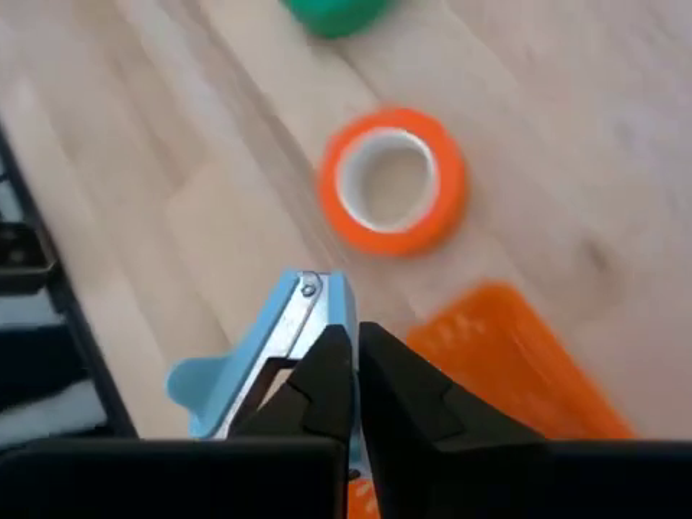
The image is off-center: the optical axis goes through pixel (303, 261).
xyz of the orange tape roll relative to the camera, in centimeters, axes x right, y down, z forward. (3.9, -5.6, 19.7)
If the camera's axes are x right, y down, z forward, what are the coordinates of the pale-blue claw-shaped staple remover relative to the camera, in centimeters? (-2.4, 3.4, 13.1)
